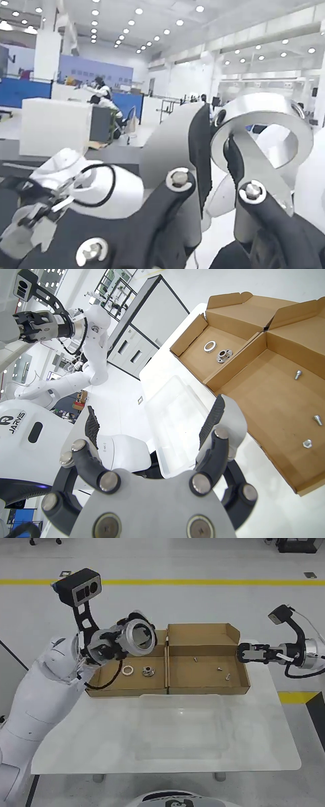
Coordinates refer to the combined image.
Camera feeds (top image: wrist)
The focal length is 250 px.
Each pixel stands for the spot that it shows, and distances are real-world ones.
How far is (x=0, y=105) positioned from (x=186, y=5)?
5.480m

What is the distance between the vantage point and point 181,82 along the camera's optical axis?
24.537 ft

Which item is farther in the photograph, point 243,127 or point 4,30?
point 4,30

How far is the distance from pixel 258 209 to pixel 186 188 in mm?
25

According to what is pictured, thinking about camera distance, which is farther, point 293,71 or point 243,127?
point 293,71

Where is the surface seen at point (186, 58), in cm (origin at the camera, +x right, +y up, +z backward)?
(72.5, 239.1, -775.7)

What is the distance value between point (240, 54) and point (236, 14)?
118.5 centimetres

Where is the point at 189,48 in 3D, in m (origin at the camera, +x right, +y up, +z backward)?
(0.845, 2.740, -7.830)

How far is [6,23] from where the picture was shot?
25.602 ft

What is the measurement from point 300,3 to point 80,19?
6.151 meters

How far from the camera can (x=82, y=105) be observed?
4.056ft

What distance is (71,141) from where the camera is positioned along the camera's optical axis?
1226 millimetres

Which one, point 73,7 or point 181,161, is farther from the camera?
point 73,7

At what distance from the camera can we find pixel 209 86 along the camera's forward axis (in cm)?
746.3

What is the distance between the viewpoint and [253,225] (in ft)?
0.263

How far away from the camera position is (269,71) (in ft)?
23.605

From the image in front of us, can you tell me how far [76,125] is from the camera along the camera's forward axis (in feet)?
4.026
